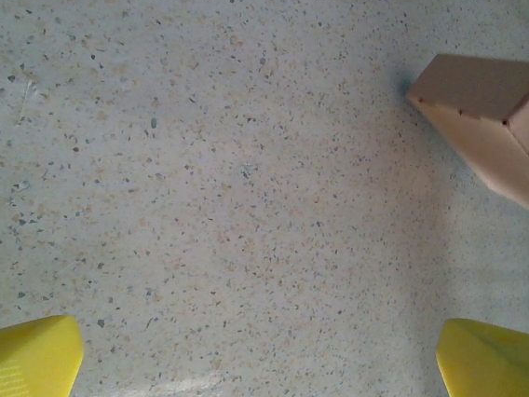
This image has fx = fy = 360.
**To center the cardboard @ (488,105) on the gripper's axis, what sideways and vertical motion is required? Reply in plain English.**
In the wrist camera view, aligning the jaws with the cardboard @ (488,105) takes a move of 14.6cm to the right and 2.4cm up.

**How far ahead of the fingertips is the cardboard @ (488,105), measured along the gripper's pointing direction? Reply in plain English.**
Along the tool axis, the cardboard @ (488,105) sits beyond the tool tip by 16.7cm.

